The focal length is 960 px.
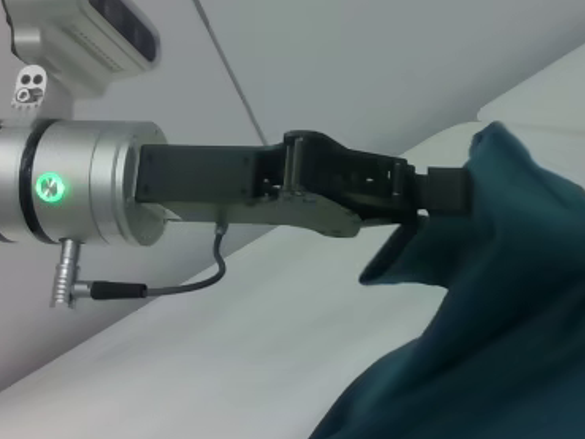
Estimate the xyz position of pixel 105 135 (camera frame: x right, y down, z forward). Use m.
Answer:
(-0.081, -0.036, 0.420)

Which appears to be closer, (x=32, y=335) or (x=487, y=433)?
(x=487, y=433)

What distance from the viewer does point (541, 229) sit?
0.46 meters

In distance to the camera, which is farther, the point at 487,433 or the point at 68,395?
the point at 68,395

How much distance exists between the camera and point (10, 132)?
42.6 cm

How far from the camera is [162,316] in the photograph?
2.540ft

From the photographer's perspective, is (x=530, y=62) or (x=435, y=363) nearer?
(x=435, y=363)

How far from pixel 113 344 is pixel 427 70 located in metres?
0.38

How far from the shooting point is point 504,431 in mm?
426

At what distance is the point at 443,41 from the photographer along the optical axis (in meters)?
0.89

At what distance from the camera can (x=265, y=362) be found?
1.995ft

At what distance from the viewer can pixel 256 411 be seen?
56.1cm

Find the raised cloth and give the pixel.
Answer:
(516, 186)

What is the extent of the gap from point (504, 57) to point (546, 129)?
190mm

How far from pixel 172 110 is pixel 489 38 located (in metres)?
0.31

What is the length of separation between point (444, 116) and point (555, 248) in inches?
17.92

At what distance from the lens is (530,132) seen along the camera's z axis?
756 mm

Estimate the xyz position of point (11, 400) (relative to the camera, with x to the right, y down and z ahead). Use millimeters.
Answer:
(-214, 138, 763)
